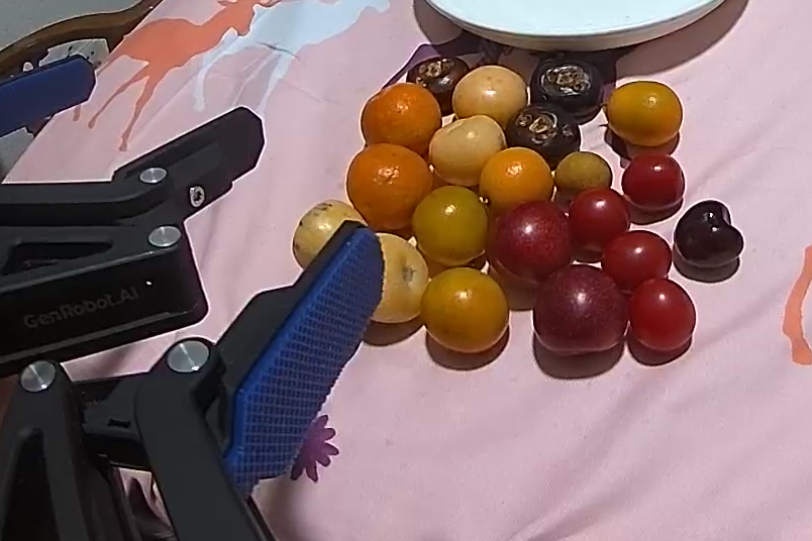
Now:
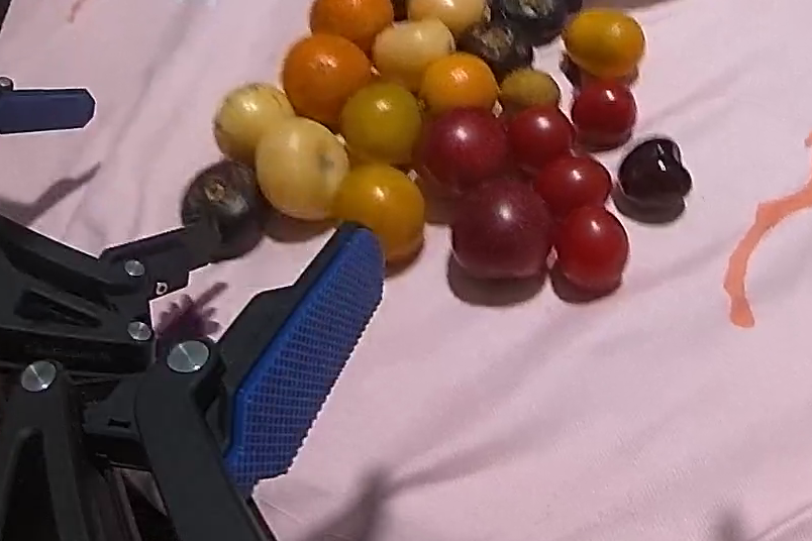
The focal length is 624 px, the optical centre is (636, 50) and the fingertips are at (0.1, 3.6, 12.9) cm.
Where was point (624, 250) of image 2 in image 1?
[690, 315]
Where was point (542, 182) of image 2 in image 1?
[607, 261]
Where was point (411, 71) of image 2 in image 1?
[468, 170]
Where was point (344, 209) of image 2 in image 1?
[431, 311]
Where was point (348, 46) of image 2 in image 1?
[405, 154]
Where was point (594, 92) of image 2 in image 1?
[642, 166]
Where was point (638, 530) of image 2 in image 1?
out of view
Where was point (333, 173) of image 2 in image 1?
[415, 279]
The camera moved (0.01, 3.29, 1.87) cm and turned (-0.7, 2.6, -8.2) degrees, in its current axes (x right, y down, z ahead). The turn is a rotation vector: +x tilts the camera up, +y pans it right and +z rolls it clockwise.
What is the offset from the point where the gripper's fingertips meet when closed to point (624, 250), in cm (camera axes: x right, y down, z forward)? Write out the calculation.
Match in image 1: (690, 315)
Lens distortion: too large to triangulate
Depth by eye ≈ 22.1 cm
Right of the camera ≈ -0.5 cm
Down from the camera ≈ 7.3 cm
Offset = (right, down, depth) − fingertips = (-0.5, 7.3, 22.1) − (0.1, 3.6, 12.9) = (-0.6, 3.7, 9.2) cm
Would closing now pinch that exact spot? no
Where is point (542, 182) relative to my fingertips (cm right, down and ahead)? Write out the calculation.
Match in image 1: (607, 261)
Lens distortion: too large to triangulate
Depth by eye ≈ 24.2 cm
Right of the camera = (x − centre x) × depth / focal length = (542 − 636) × 24.2 / 624 = -3.6 cm
Down from the camera = (y − centre y) × depth / focal length = (182 − 50) × 24.2 / 624 = 5.1 cm
Offset = (right, down, depth) − fingertips = (-3.6, 5.1, 24.2) − (0.1, 3.6, 12.9) = (-3.7, 1.5, 11.3) cm
Would closing now pinch that exact spot? no
